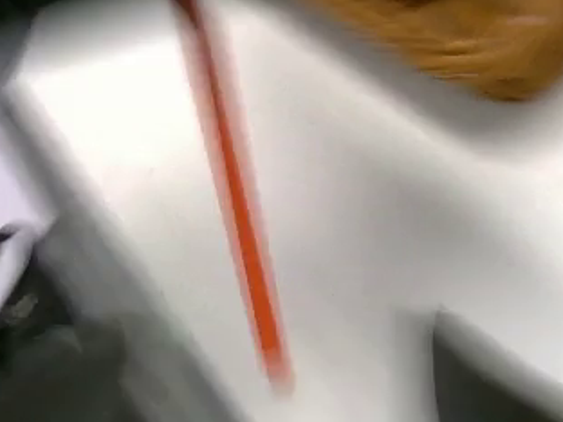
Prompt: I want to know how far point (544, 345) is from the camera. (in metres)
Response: 0.291 metres

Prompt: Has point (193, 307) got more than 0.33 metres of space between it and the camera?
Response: yes

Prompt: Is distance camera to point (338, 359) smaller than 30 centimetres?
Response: no

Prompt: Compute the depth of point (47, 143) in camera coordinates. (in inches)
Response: 22.4 inches

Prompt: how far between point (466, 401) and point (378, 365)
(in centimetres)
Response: 23.5 centimetres

